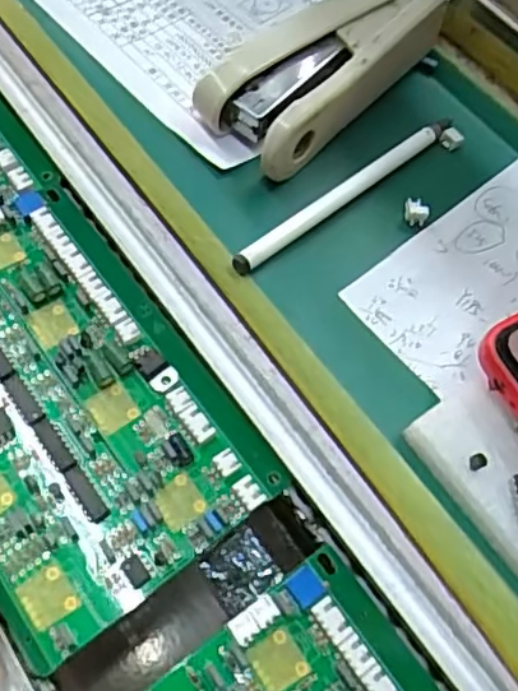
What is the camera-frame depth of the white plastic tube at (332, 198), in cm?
29.5
